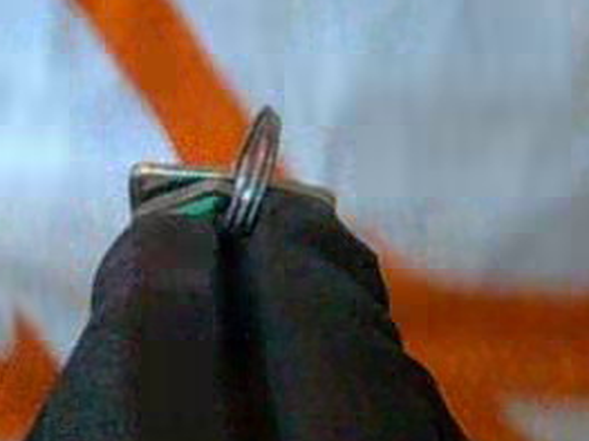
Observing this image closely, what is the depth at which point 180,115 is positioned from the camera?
16.7cm

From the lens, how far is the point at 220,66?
0.16 m

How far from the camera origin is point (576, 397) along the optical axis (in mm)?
193

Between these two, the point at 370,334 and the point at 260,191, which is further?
the point at 260,191

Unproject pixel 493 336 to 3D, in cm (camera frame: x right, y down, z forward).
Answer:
(3.7, 2.2, 18.4)

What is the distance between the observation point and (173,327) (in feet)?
0.22

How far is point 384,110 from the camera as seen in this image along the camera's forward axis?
156 millimetres

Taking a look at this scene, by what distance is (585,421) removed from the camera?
0.20m

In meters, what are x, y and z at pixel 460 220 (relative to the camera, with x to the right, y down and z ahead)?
(0.029, 0.000, 0.167)

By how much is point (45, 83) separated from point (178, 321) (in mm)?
116

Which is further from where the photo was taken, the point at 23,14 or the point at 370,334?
the point at 23,14

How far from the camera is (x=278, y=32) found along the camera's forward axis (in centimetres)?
15.2

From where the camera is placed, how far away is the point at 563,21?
0.14m

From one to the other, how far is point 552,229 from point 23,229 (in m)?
0.11

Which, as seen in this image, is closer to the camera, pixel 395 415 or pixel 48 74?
pixel 395 415

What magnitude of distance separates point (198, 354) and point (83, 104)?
0.12 meters

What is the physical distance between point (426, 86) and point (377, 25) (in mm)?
13
